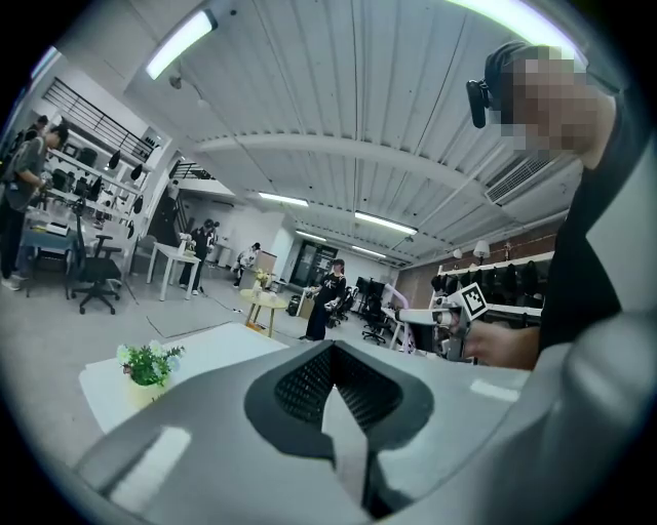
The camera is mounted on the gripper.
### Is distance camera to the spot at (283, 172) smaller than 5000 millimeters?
yes

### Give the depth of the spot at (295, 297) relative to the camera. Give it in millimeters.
about 3915 millimeters

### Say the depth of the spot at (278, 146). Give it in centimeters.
about 180.3 centimeters

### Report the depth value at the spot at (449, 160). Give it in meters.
about 1.341 meters

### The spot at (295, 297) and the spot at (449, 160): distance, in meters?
about 4.022 meters

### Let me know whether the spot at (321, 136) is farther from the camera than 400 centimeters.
no

